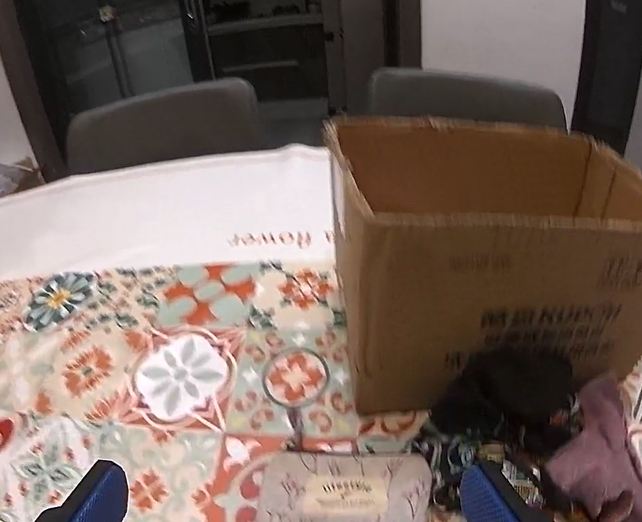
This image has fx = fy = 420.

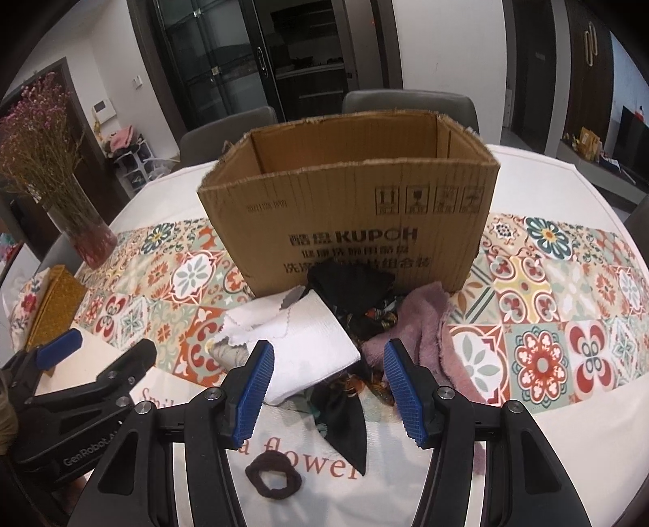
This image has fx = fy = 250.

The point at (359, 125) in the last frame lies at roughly 24.6 cm from the camera.
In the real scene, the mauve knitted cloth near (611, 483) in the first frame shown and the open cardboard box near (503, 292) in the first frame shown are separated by 13.7 cm, point to point.
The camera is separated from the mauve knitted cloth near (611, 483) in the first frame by 17.7 cm.
